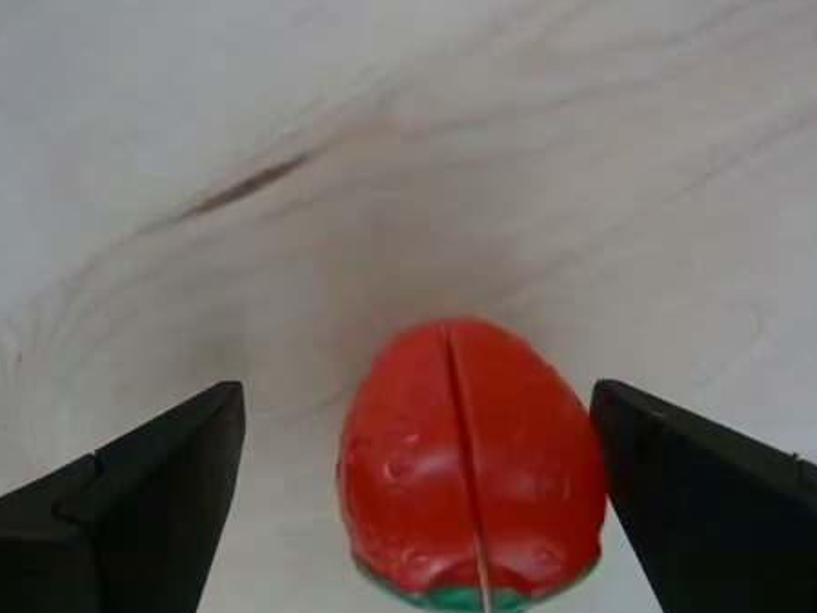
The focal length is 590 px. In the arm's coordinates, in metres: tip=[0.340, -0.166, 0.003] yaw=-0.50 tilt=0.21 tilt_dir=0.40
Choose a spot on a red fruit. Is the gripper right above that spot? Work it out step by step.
Red fruit: at (470, 459)
Where the gripper would land: (402, 404)
Gap right in the picture ≈ 0.001 m
Gap up in the picture ≈ 0.004 m
Picture right, in the arm's axes = (cos(yaw), sin(yaw)) = (cos(-0.50), sin(-0.50)) = (0.878, -0.479)
Picture up, in the arm's axes = (-sin(yaw), cos(yaw)) = (0.479, 0.878)
Move = gap right * picture right + gap up * picture up = 0.001 * (0.878, -0.479) + 0.004 * (0.479, 0.878) = (0.003, 0.003) m
Target = tip + move = (0.340, -0.166) + (0.003, 0.003) = (0.343, -0.163) m
Length of the move = sqrt(0.003^2 + 0.003^2) = 0.004 m
Lined up (within 0.02 m)? 0.004 < 0.02, so yes
